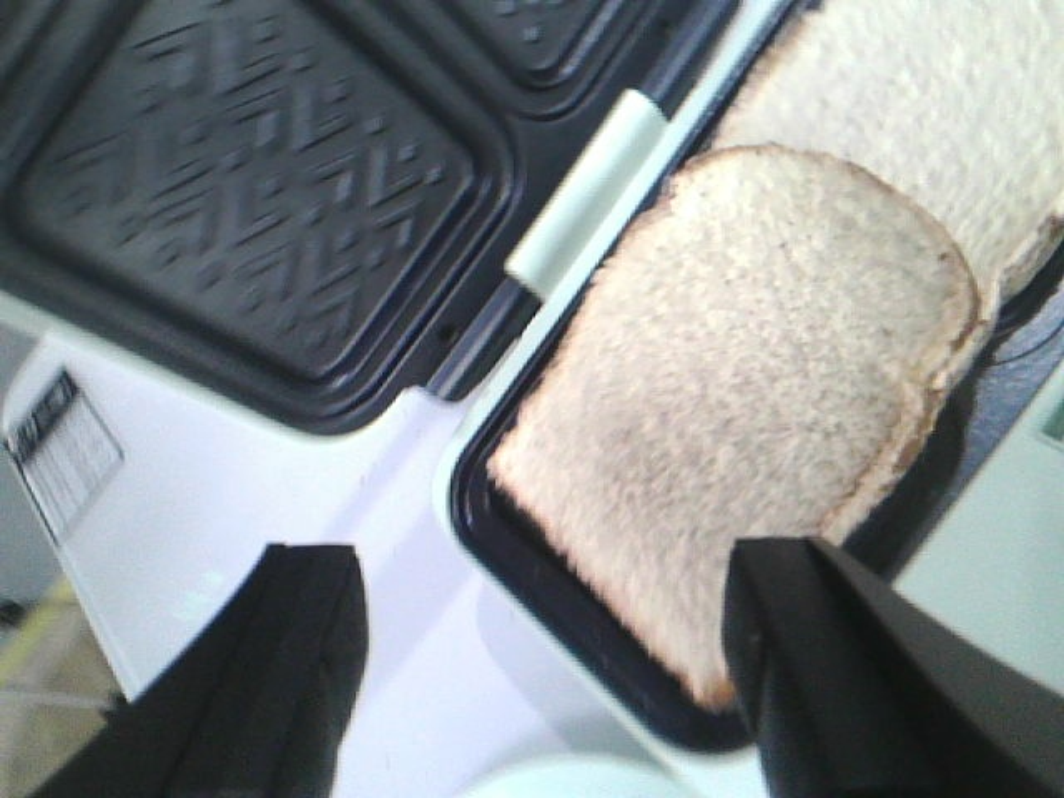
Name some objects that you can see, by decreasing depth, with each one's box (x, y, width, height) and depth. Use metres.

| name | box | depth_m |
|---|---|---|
| bread slice | [489, 146, 489, 562] | 0.226 |
| bread slice | [715, 0, 349, 319] | 0.212 |

